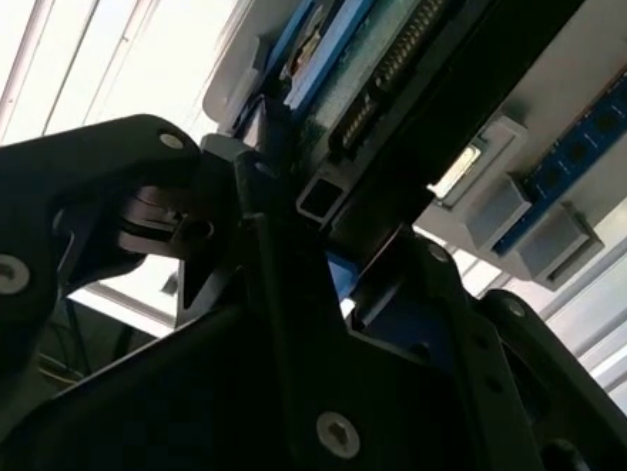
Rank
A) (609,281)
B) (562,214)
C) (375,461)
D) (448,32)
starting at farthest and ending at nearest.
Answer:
1. (609,281)
2. (562,214)
3. (448,32)
4. (375,461)

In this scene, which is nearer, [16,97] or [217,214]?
[217,214]

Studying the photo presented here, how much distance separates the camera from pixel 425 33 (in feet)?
0.330

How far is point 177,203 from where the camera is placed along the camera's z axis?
110mm

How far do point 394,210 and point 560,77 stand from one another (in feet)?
0.589

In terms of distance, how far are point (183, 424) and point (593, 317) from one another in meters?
0.338

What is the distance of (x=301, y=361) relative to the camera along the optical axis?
0.076 metres

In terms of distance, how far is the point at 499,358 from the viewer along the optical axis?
99 mm

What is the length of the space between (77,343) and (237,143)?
146.7cm

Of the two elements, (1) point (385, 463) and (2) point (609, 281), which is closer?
(1) point (385, 463)

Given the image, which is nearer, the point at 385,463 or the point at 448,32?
the point at 385,463

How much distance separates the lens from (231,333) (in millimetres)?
85

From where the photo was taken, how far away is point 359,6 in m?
0.133

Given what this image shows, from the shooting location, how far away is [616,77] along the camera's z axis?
25.4 centimetres

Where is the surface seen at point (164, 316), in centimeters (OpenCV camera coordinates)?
(-9.4, 5.0, 35.5)

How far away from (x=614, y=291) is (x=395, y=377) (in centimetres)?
29.7

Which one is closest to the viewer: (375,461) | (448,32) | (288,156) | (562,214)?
(375,461)

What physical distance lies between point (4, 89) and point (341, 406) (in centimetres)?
26.3

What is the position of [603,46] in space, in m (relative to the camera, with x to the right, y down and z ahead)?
(0.126, -0.082, 0.246)

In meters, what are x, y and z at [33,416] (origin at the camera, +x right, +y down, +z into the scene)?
(-0.031, 0.020, 0.062)

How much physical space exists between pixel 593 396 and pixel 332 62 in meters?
0.093

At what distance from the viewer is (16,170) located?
3.29 inches

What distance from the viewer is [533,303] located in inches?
13.56
